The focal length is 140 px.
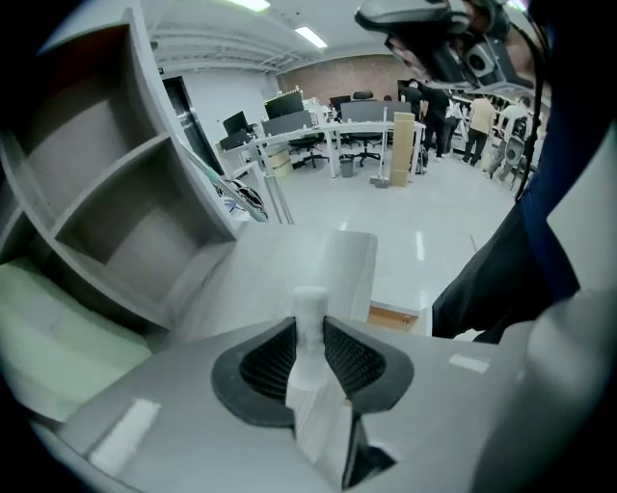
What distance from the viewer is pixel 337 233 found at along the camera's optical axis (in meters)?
0.294

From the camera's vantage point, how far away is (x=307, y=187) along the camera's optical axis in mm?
2222

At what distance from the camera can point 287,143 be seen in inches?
101.46

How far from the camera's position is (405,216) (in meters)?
1.356

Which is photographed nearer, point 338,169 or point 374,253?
point 374,253

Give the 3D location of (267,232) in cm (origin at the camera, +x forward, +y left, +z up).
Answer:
(34.4, 10.2, 3.0)

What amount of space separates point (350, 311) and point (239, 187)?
87.27 inches

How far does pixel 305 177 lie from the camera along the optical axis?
8.250ft

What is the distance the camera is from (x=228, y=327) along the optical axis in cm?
20.4

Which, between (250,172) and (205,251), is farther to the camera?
(250,172)

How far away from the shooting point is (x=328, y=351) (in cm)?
9.8

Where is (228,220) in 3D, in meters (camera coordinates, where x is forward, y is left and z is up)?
(0.319, 0.195, 0.057)

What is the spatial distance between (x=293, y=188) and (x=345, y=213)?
3.730ft

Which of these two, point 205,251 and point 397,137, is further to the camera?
point 397,137

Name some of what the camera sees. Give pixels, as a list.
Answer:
- white drawer knob [311, 300]

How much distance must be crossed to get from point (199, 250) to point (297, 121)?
2.298 m

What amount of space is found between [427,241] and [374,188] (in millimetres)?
1055

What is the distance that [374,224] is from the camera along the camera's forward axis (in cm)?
137.5
